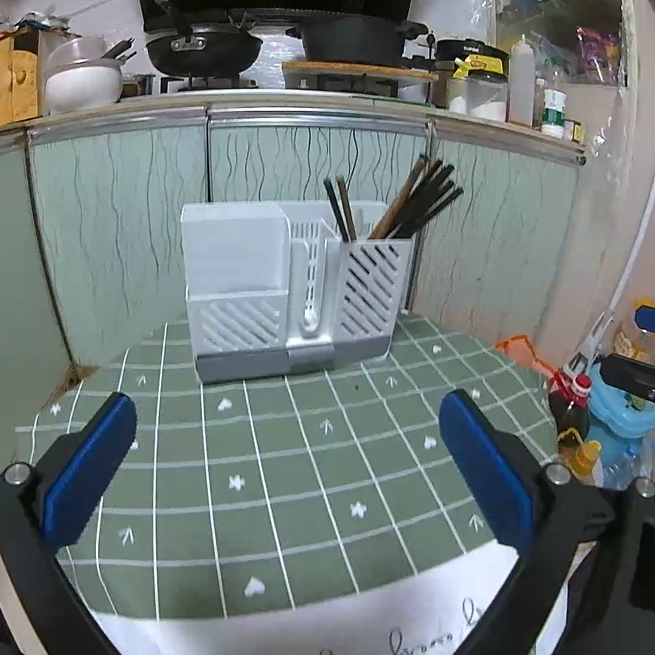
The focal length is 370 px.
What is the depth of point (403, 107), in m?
0.64
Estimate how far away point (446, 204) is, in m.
0.34
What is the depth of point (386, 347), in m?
0.45
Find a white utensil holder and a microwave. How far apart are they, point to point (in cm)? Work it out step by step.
White utensil holder: pixel (280, 296), depth ≈ 37.5 cm
Microwave: pixel (0, 85), depth ≈ 69.4 cm
Offset in the image plane ≈ 102.2 cm
Depth offset = 69.4 - 37.5 = 31.9 cm
Straight-line distance = √(offset in the image plane² + depth offset²) = √(102.2² + 31.9²) = 107.1 cm
